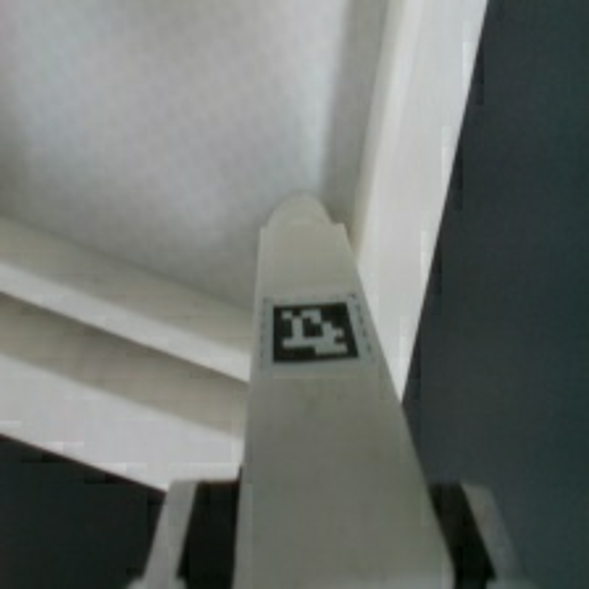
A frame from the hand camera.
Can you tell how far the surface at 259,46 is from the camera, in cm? Close to 16.9 cm.
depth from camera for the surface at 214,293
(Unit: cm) Its depth is about 18.7 cm.
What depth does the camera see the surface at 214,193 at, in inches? Looks like 7.1 in.
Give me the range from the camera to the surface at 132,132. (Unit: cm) 17.3 cm or so.
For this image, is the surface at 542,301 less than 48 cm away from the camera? yes
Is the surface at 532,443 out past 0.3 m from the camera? no
